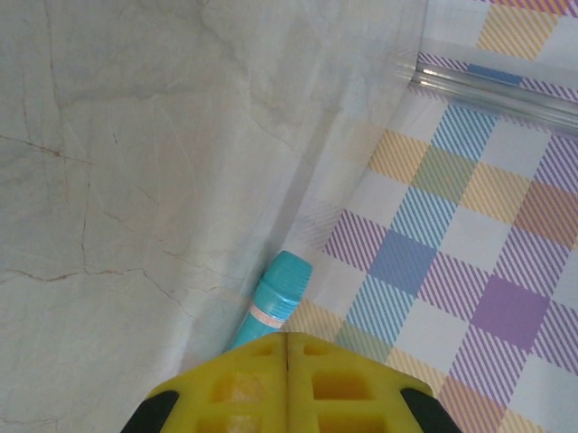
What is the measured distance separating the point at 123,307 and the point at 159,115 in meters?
0.103

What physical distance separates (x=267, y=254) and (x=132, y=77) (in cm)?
24.1

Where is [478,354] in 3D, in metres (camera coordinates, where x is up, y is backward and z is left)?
(-0.212, -0.545, -0.302)

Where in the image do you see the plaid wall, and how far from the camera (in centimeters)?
(470, 226), 59.7 centimeters

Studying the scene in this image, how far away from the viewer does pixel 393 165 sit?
0.654 meters

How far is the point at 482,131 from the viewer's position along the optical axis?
0.633 meters

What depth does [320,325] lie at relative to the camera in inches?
24.05

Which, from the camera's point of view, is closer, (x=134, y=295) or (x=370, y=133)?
(x=134, y=295)

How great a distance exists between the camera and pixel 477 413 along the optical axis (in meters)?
0.526

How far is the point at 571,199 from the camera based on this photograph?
57.1 centimetres

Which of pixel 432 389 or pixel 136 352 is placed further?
pixel 432 389

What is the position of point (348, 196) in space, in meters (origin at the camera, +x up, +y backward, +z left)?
(0.035, -0.572, -0.104)

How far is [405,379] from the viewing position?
0.219 feet

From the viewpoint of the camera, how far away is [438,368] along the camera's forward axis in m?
0.553

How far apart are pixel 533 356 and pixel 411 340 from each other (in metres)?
0.175

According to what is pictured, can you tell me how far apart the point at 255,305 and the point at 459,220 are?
1.383ft

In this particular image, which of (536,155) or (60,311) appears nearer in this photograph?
(60,311)

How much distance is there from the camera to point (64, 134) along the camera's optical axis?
12.1 cm
